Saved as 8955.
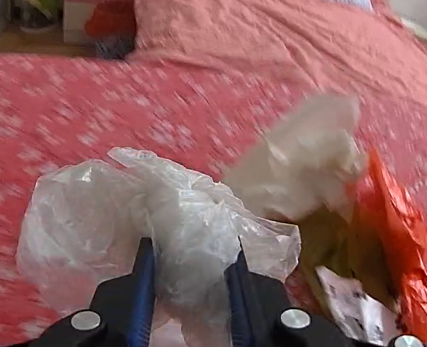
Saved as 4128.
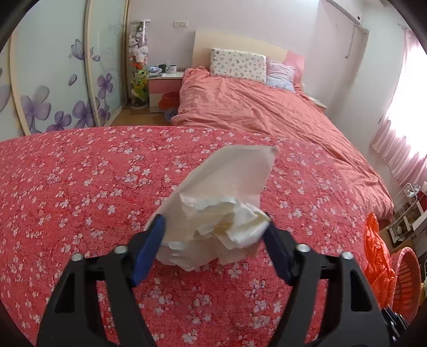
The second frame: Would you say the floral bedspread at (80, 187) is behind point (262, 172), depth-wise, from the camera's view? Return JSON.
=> {"estimate": true}
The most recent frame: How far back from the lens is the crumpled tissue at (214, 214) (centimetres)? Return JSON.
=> {"estimate_cm": 9.6}
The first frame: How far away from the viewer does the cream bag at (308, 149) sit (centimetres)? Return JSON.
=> {"estimate_cm": 22.6}
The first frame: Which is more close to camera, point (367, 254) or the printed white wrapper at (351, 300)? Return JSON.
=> {"estimate": "printed white wrapper at (351, 300)"}
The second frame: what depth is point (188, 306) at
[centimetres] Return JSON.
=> {"estimate_cm": 9.6}
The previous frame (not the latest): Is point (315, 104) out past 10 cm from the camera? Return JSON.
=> {"estimate": true}
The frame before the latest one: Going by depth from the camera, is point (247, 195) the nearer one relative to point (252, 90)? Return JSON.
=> {"estimate": true}
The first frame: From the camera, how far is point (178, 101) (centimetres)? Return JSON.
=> {"estimate_cm": 33.3}
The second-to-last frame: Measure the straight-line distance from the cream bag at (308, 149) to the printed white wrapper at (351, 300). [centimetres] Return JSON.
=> {"estimate_cm": 10.1}
